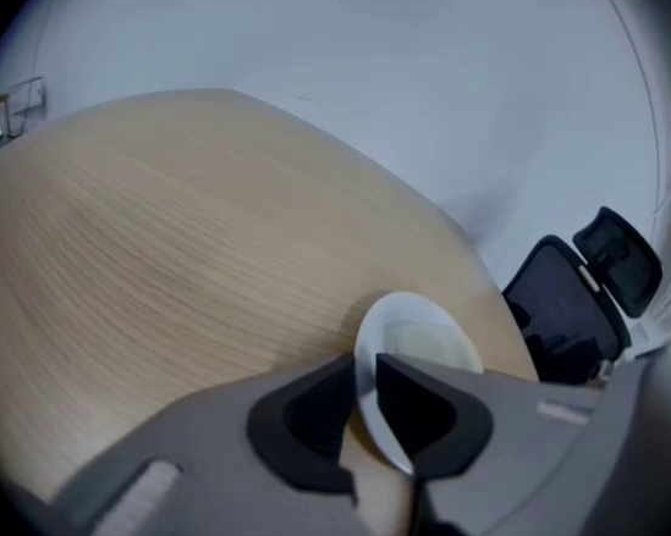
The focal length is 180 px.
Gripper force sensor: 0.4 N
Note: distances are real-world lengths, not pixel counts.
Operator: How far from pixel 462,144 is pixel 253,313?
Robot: 69.9 cm.
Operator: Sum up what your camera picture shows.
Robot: A gripper with black fingertips is at a white dish on a wooden table, with a black office chair in the background.
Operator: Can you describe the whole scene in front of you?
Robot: My gripper's black fingertips are at a white, rounded dish on a light wood-grain table. A black office chair with a headrest stands beyond the table on the right. The background is plain and pale, with a small object partly visible at the far left.
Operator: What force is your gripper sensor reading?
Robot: My gripper force sensor reads 0.4 N.
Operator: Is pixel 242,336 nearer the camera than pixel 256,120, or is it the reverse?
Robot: Pixel 242,336.
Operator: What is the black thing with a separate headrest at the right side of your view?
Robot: An office chair.
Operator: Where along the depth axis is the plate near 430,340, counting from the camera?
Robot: 15.8 cm.
